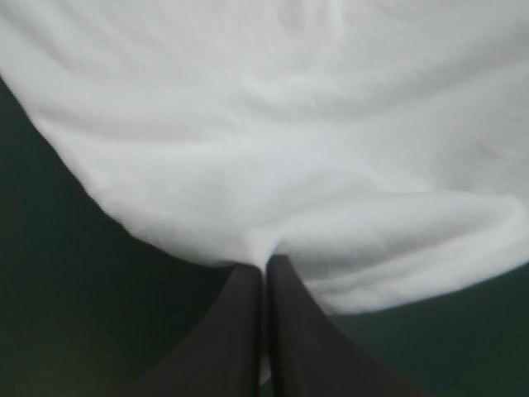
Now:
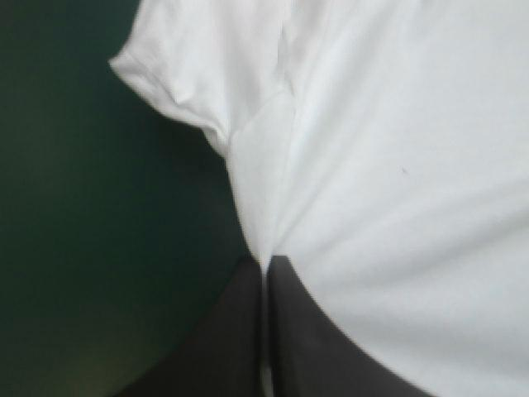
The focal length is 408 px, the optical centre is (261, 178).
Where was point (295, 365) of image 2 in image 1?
on the gripper
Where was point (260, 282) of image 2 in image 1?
on the gripper
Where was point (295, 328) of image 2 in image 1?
on the gripper
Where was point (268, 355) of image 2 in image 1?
on the gripper
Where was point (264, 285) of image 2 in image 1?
on the gripper
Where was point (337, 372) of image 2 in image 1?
on the gripper
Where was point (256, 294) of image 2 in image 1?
on the gripper
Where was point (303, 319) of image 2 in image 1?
on the gripper
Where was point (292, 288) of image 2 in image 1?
on the gripper
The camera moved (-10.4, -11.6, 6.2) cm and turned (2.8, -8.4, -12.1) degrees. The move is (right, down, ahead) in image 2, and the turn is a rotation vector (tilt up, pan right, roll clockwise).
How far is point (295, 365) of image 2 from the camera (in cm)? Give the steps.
Same point in image 1: it moves with the camera, so can't triangulate
Estimated depth ≈ 6.7 cm
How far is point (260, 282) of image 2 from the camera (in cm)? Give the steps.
Same point in image 1: it moves with the camera, so can't triangulate
Estimated depth ≈ 10.1 cm
